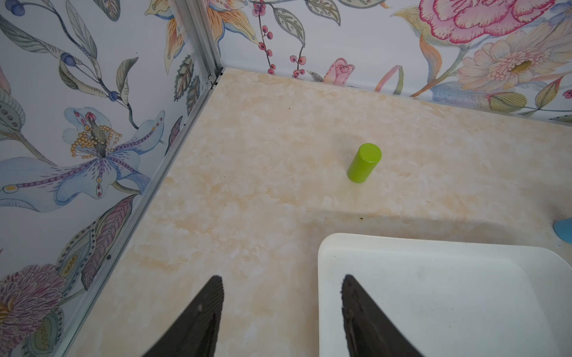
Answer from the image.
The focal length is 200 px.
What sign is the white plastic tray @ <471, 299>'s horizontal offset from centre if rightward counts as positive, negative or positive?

positive

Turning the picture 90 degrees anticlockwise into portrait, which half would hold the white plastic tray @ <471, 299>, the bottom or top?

top

